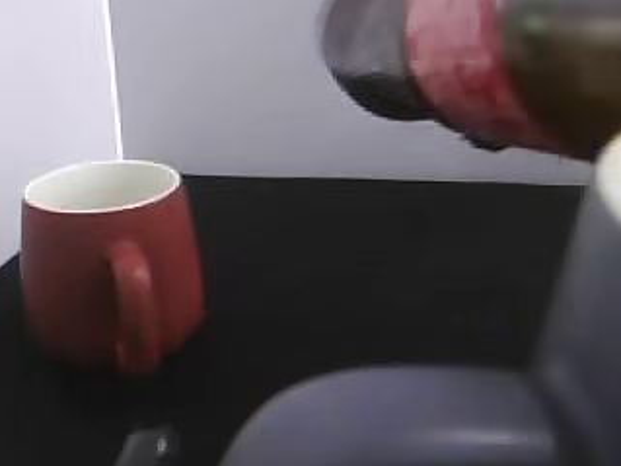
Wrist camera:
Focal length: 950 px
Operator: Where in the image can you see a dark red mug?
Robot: (111, 266)
